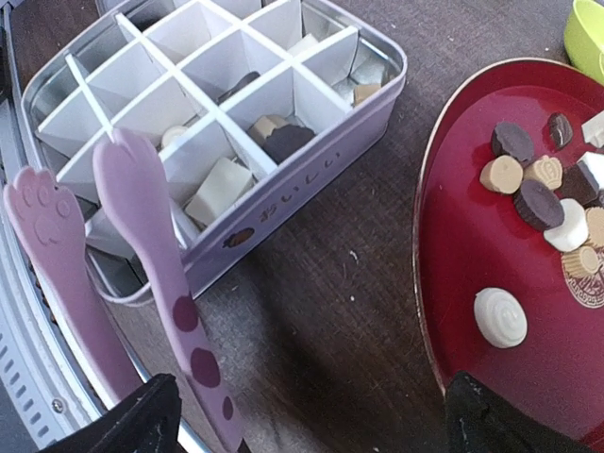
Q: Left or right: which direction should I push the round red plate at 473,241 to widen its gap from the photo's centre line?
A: right
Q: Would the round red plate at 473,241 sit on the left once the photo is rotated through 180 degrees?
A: yes
